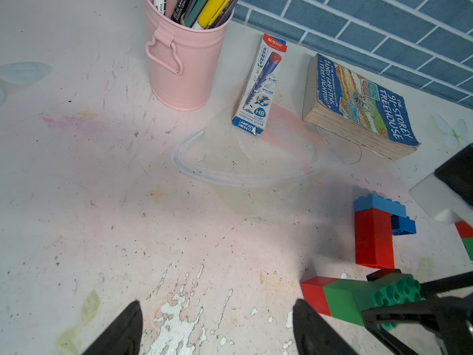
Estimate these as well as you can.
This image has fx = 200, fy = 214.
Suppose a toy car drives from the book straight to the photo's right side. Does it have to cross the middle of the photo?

no

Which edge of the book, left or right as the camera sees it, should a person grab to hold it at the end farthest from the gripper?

right

